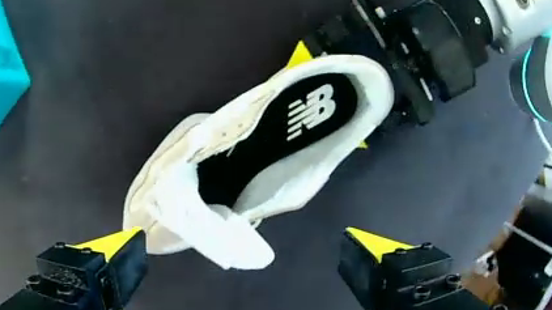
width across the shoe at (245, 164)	0.103 meters
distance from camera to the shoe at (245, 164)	0.270 meters
